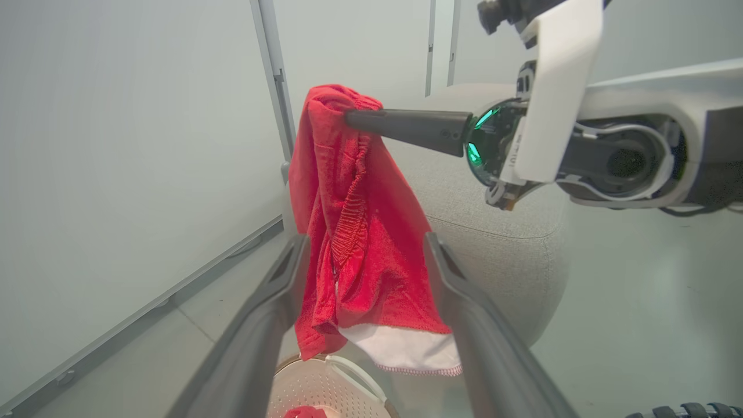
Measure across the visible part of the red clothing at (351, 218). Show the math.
Physical size: about 18.3 cm
Edges: (326, 85), (371, 322)
Size in pixels = sqrt((371 - 326)^2 + (322 - 85)^2) = 241 px
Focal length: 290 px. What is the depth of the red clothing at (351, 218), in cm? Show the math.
Distance = focal length * physical size / size in pixels = 290 * 18.3 / 241 = 22.0 cm
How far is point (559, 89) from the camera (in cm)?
10.1
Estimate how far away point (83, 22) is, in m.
0.434
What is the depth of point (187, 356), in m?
0.617
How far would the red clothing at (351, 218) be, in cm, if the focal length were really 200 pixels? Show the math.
Distance = focal length * physical size / size in pixels = 200 * 18.3 / 241 = 15.2 cm
